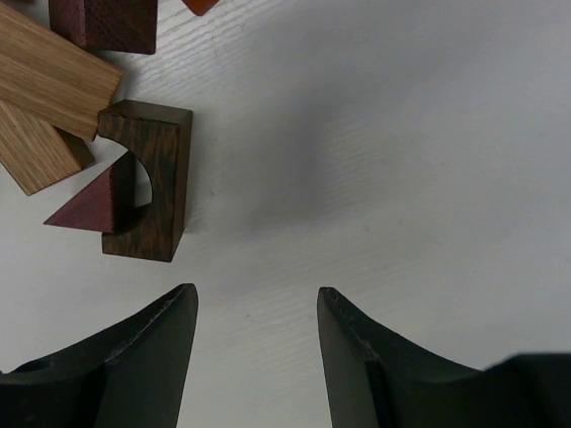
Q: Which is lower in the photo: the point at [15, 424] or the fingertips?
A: The point at [15, 424].
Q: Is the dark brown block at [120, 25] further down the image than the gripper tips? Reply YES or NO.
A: NO.
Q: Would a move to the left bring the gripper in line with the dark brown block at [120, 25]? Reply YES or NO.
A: YES.
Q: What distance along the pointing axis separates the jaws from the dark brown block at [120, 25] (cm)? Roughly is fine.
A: 7 cm.
